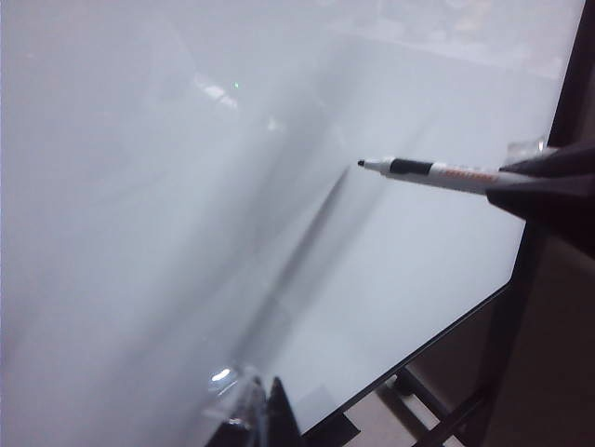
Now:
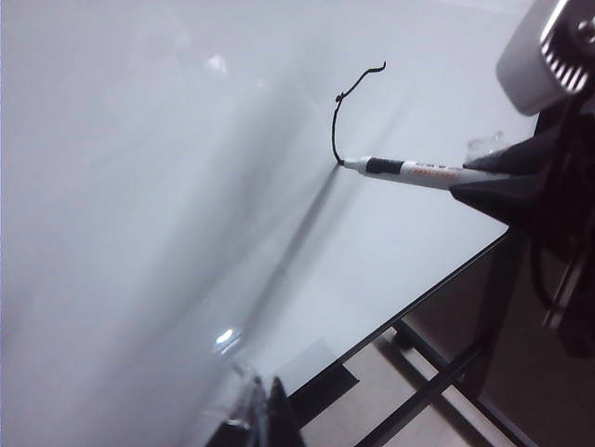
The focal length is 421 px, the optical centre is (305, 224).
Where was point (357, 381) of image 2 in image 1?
[358, 431]
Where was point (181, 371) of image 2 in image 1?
[185, 417]
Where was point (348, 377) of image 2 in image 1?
[349, 428]
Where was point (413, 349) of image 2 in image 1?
[413, 395]
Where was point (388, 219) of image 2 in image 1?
[393, 270]
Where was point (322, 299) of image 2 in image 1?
[326, 347]
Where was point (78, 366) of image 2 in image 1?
[87, 410]
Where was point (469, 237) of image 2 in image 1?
[472, 287]
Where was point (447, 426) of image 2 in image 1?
out of view
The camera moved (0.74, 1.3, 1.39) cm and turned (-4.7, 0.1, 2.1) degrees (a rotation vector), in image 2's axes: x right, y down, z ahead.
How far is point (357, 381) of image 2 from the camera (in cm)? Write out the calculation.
In image 1: (358, 431)
Lens distortion: small
Without the rotation = (358, 431) rotated by (4.7, -0.1, -2.1) degrees = (362, 388)
Parallax in y = 388 - 381 = 7 px, too small to triangulate
Depth ≈ 50.5 cm
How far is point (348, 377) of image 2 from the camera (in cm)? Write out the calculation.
In image 1: (349, 428)
Lens distortion: small
Without the rotation = (349, 428) rotated by (4.7, -0.1, -2.1) degrees = (353, 385)
Parallax in y = 385 - 377 = 8 px, too small to triangulate
Depth ≈ 50.2 cm
